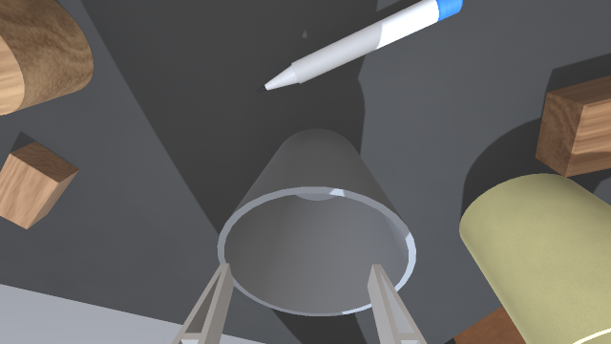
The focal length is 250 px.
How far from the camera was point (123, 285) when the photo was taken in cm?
28.1

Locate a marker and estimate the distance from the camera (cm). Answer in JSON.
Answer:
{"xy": [366, 41], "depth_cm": 12.8}

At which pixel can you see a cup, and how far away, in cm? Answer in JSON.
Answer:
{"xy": [315, 230], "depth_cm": 17.5}

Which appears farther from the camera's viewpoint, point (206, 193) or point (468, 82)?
point (206, 193)

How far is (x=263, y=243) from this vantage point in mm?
150

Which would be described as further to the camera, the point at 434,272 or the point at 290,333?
the point at 290,333

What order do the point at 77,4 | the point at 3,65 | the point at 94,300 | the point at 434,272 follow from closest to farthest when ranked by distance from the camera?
the point at 3,65 < the point at 77,4 < the point at 434,272 < the point at 94,300

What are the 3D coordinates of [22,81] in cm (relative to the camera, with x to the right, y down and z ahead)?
(-13.2, -4.2, 11.6)

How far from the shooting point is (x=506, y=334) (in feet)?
3.822

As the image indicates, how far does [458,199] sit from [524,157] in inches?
1.96

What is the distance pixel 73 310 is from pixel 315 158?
0.625 m

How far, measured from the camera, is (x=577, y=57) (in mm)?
138

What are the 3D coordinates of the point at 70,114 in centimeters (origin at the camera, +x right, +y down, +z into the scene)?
(-16.1, -4.0, 17.1)

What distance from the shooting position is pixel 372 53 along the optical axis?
0.465 ft

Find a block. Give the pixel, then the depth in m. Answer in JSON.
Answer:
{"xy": [32, 183], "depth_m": 0.181}

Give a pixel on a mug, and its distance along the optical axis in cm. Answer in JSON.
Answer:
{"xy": [545, 256], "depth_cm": 13.9}

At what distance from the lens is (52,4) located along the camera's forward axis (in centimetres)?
13.2

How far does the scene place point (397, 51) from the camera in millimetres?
140

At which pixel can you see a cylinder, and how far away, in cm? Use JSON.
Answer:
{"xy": [40, 53], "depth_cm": 12.1}

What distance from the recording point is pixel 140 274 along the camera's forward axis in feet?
0.882

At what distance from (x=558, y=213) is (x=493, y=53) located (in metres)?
0.102

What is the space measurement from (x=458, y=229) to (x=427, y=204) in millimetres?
43
